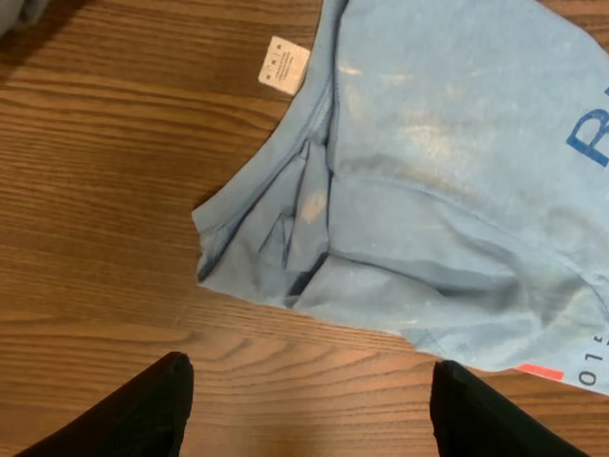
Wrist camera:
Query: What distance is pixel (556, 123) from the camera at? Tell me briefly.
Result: From where the picture was taken, pixel (556, 123) is about 243 millimeters away.
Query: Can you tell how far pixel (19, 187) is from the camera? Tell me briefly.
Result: From the lens, pixel (19, 187) is about 262 millimeters away.
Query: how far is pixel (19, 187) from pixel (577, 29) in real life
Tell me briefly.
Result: Pixel (19, 187) lies at a distance from pixel (577, 29) of about 347 millimeters.
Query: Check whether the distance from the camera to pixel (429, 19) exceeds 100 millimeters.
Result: Yes
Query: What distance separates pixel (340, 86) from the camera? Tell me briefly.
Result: Relative to the camera, pixel (340, 86) sits at a depth of 239 millimeters.
